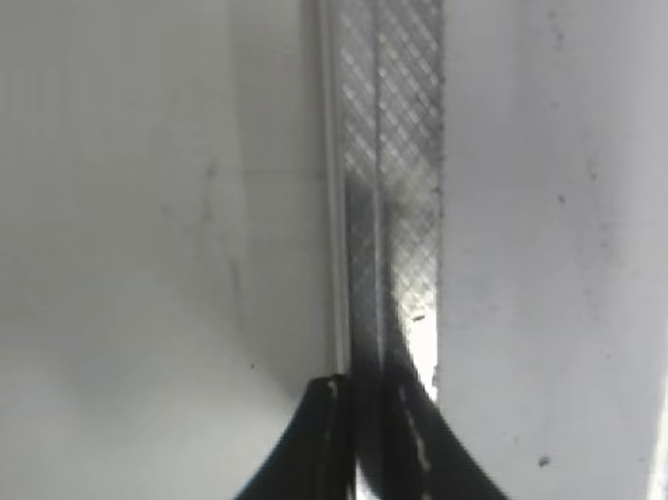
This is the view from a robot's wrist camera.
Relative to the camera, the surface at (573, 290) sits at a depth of 11.5 cm.
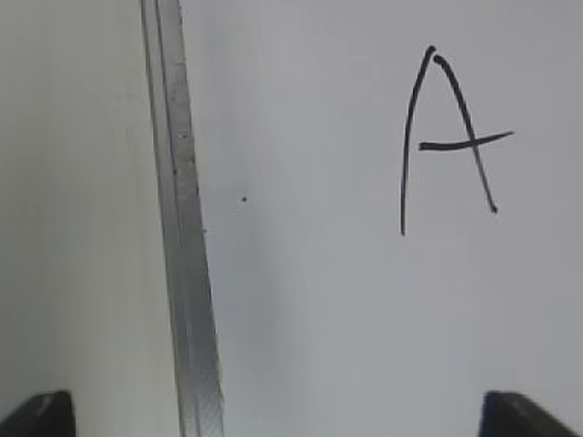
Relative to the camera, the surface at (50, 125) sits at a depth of 34.7 cm.
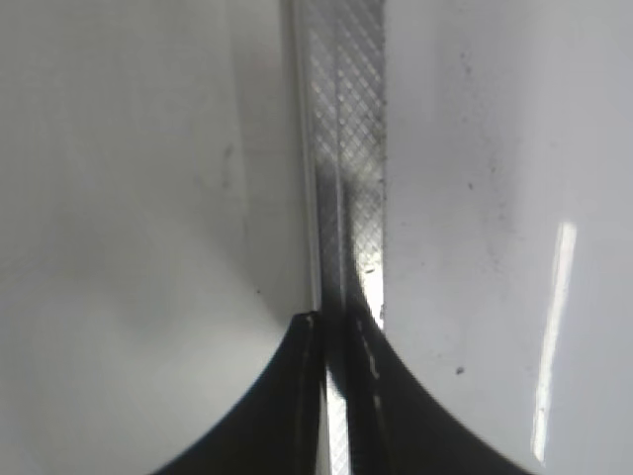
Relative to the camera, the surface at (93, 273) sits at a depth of 10.7 cm.
